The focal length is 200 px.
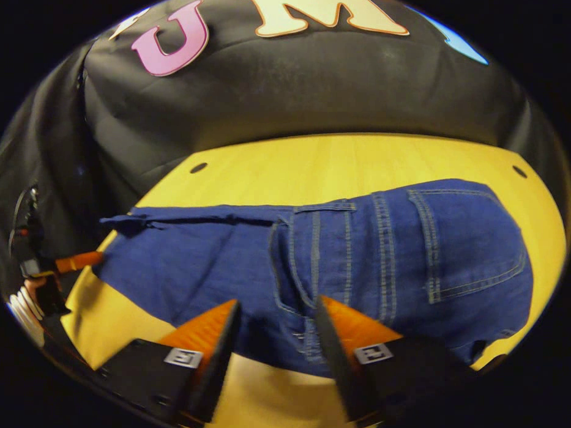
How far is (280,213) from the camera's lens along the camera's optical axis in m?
0.233

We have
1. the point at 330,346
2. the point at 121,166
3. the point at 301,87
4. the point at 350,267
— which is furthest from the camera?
the point at 121,166

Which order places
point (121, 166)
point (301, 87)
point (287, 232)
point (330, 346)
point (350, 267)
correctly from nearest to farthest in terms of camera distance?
point (330, 346) < point (350, 267) < point (287, 232) < point (301, 87) < point (121, 166)

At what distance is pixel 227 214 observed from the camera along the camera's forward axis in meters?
0.276

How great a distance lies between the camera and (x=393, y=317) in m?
0.108

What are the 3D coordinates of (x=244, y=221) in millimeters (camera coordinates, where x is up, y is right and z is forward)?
(-11, -57, 271)

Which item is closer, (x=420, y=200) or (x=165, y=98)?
(x=420, y=200)

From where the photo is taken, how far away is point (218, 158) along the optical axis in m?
0.520

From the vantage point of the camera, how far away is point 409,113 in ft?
1.161

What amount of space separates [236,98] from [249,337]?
549mm

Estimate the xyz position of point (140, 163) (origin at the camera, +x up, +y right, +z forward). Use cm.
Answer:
(24.0, -58.5, 61.1)

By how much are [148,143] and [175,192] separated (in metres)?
0.331

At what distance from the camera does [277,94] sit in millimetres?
397

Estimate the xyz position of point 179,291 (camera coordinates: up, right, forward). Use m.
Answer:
(-0.119, -0.143, 0.219)

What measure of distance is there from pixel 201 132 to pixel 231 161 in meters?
0.175

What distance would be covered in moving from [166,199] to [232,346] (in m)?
0.453

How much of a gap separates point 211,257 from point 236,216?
7.5 centimetres

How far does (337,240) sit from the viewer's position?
6.60 inches

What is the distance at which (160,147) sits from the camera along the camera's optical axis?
55.1 centimetres

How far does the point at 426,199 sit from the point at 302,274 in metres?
0.143

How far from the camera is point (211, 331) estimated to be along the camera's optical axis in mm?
86

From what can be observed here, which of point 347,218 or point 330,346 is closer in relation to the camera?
point 330,346

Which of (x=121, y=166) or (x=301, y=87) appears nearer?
(x=301, y=87)
